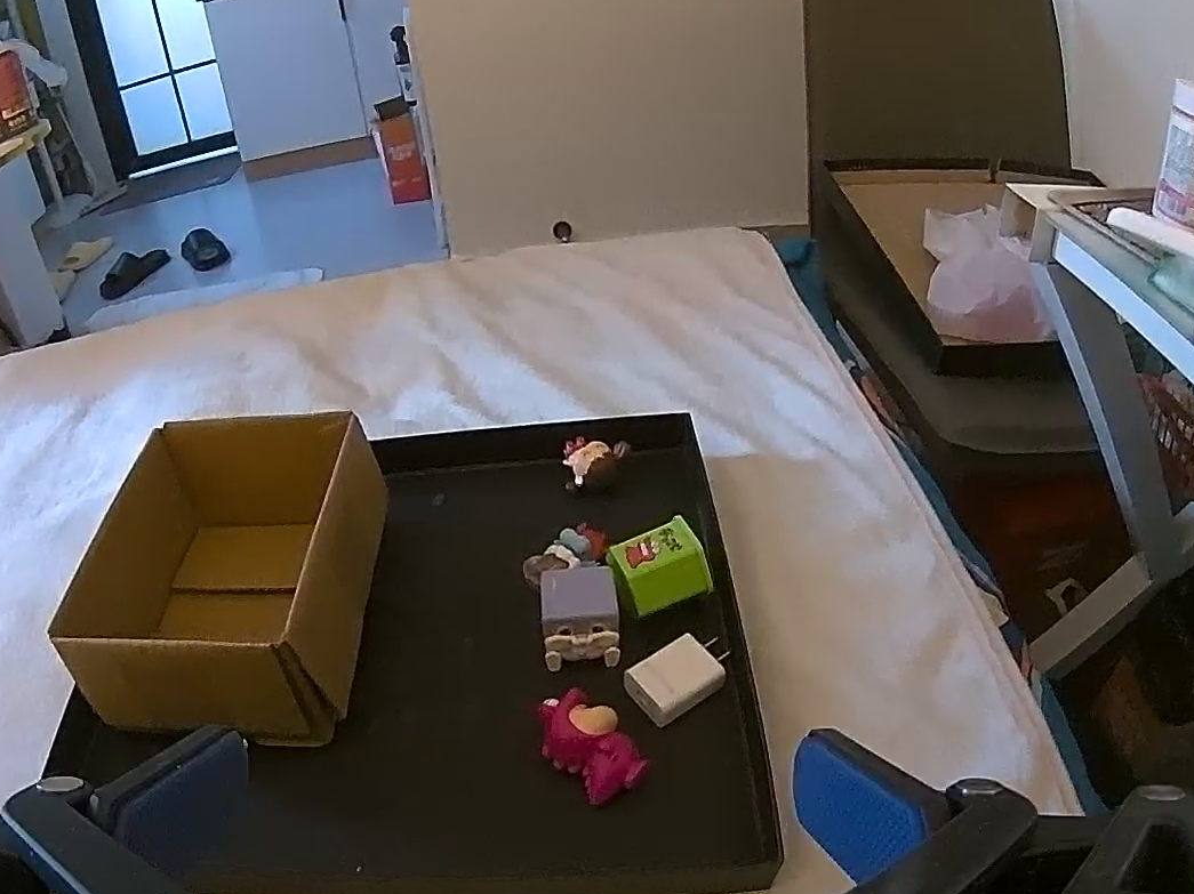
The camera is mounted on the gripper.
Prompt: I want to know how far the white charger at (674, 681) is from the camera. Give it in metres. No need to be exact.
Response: 0.48 metres

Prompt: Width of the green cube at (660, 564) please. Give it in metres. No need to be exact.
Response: 0.05 metres

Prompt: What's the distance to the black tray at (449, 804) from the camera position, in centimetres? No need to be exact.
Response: 45 centimetres

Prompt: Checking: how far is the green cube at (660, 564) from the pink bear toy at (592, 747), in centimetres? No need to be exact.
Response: 12 centimetres

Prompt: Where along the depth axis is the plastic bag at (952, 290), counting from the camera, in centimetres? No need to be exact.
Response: 72 centimetres

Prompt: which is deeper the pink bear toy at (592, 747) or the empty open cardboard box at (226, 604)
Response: the empty open cardboard box

